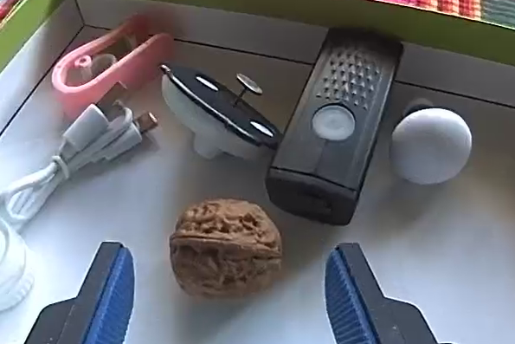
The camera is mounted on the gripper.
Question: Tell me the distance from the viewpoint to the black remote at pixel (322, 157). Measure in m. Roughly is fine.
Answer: approximately 0.15 m

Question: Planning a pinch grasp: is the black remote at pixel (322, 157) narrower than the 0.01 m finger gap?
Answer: no

